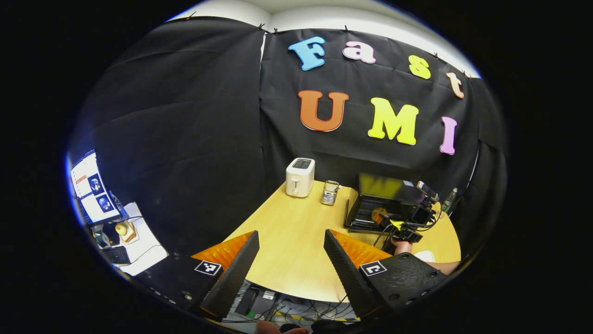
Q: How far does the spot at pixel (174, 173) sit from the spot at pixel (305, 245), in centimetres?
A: 65.5
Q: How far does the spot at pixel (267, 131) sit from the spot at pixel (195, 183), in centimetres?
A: 60.4
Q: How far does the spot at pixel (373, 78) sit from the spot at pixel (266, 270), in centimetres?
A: 120.1
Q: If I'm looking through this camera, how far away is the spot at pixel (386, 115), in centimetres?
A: 74.7
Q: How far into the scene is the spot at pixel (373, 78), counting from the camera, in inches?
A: 26.4
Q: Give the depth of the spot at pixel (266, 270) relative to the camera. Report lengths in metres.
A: 0.339
